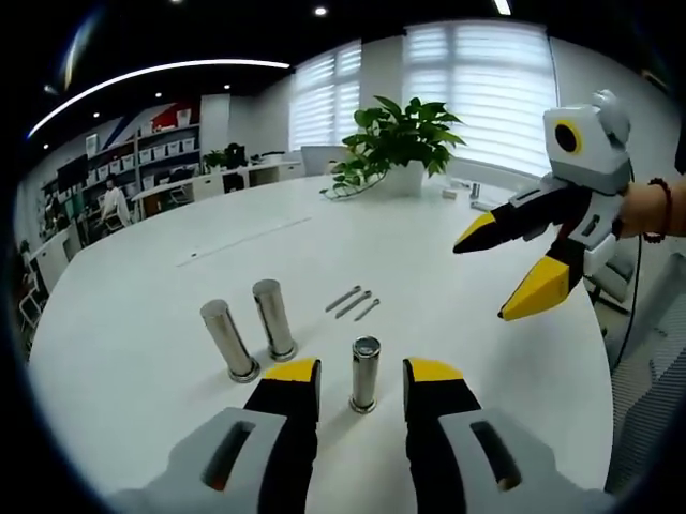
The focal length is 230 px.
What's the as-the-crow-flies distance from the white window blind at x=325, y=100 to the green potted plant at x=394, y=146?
Around 357.5 cm
